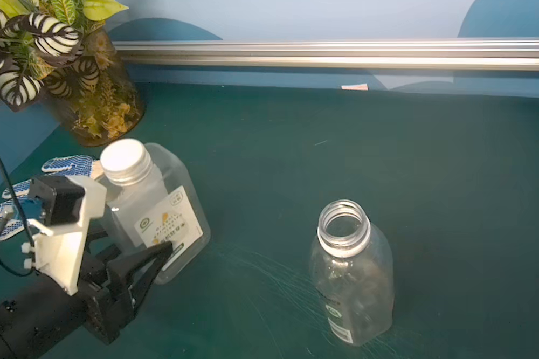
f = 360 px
1. Because of the round bottle @ (x=353, y=274), which side of the frame is the risky lane, left or right?
right
2. An arm moving in from the image's left side grabs the first object it reaches horizontally. Which is it, the rectangular bottle @ (x=179, y=223) or the round bottle @ (x=353, y=274)?
the rectangular bottle
